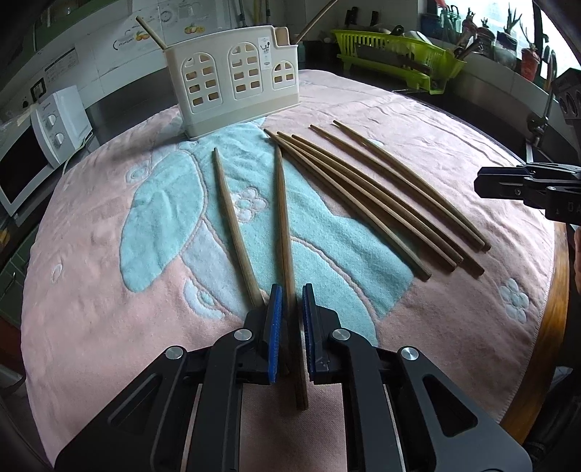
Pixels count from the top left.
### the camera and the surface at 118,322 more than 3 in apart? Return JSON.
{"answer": true}

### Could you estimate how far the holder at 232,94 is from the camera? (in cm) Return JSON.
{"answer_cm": 25.7}

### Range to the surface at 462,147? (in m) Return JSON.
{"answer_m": 0.244}

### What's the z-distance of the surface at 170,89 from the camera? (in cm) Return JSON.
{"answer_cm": 75.1}

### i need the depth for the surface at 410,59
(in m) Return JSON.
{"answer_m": 0.462}

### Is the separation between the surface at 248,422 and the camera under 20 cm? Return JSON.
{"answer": true}

